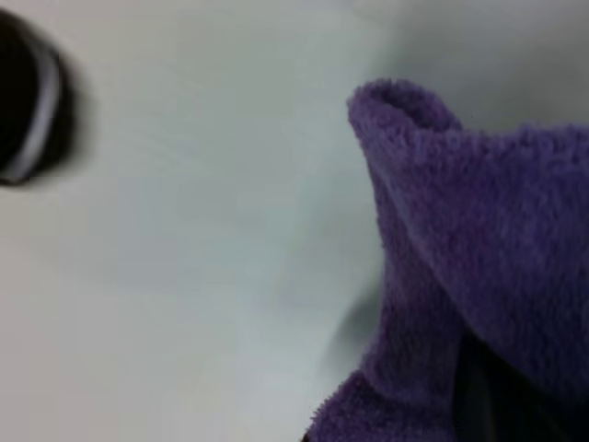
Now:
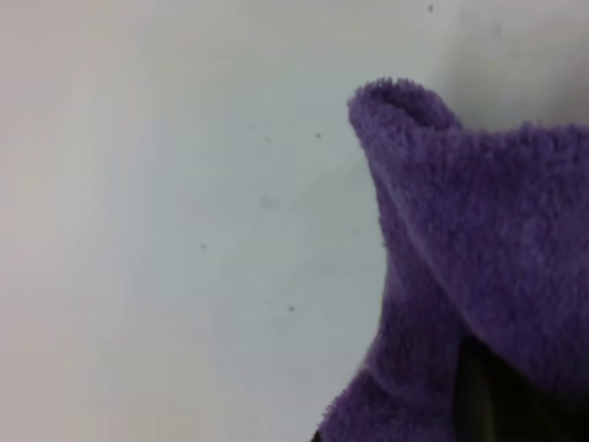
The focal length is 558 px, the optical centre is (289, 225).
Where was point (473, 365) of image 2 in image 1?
on the gripper
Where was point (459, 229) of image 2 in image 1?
moved
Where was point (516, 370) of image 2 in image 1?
on the gripper
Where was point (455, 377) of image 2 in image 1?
on the gripper
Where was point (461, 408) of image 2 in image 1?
on the gripper
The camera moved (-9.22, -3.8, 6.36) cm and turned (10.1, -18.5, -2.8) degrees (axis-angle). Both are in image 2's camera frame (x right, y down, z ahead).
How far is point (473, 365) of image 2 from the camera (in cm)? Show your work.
Match in image 1: it moves with the camera, so can't triangulate
Depth ≈ 11.2 cm
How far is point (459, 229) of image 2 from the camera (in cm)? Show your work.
Match in image 1: it moved, so can't triangulate
Depth ≈ 11.0 cm
